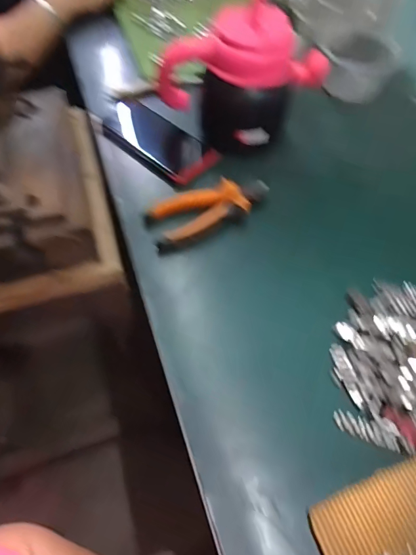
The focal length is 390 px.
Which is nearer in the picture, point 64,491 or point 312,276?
point 312,276

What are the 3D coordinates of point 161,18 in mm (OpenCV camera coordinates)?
(-79, -439, 664)

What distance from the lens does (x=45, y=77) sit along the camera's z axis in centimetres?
66.4

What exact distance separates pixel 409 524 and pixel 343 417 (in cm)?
8.9

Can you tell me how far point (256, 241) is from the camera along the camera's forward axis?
2.368 feet

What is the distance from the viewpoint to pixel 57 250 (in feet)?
1.351

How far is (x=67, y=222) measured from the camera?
0.391 m

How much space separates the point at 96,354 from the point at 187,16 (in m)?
0.826

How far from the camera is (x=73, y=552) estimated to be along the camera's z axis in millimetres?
292

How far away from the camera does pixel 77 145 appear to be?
511mm

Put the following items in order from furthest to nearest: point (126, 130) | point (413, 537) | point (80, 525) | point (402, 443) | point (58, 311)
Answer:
point (126, 130) → point (58, 311) → point (80, 525) → point (402, 443) → point (413, 537)

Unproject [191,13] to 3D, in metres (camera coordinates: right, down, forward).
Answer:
(-0.028, -0.462, 0.685)

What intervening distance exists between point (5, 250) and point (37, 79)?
16.10 inches

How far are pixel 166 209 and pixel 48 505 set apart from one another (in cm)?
81.6

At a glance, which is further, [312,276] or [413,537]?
[312,276]

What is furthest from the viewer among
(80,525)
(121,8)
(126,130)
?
(126,130)

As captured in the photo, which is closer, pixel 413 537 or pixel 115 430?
pixel 413 537

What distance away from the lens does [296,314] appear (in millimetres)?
739

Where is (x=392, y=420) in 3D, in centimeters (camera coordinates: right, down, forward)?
(16.1, 12.5, 34.1)

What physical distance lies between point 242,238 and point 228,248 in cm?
3.3

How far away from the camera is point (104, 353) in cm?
107.7

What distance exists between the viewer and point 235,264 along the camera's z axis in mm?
737

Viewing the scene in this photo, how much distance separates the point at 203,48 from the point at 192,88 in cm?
7.4
